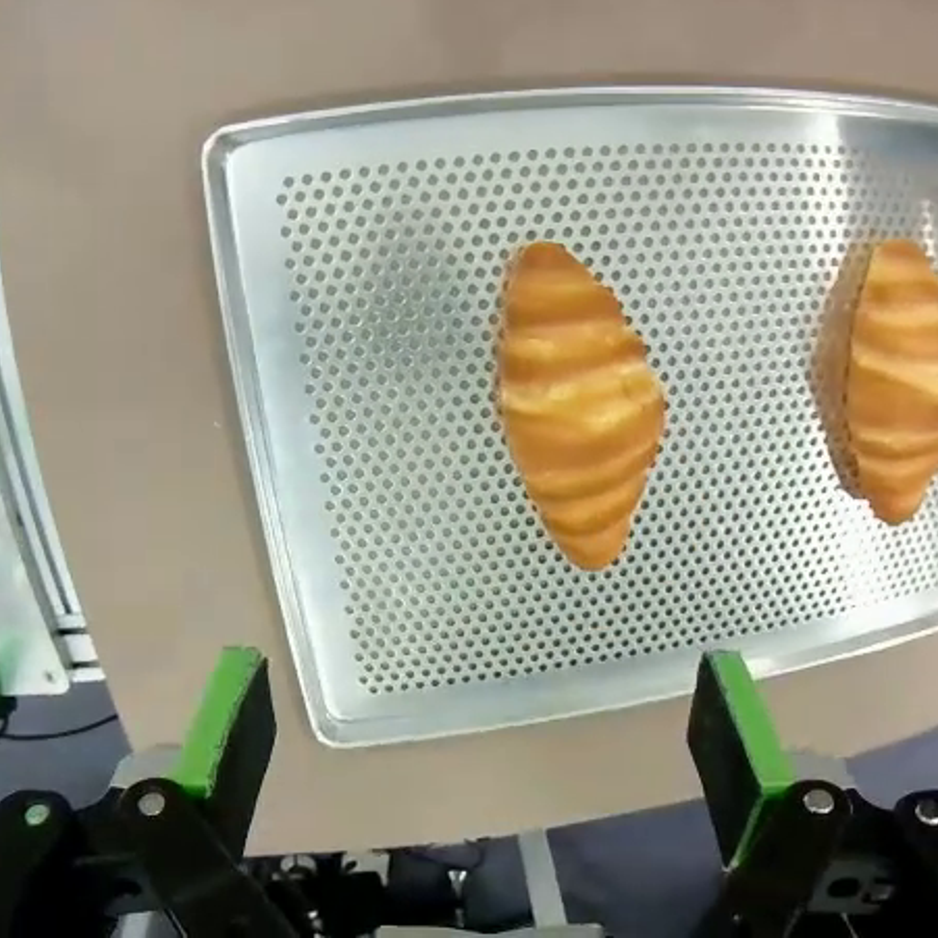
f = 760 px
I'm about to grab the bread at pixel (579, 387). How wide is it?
64mm
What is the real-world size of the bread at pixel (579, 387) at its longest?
125mm
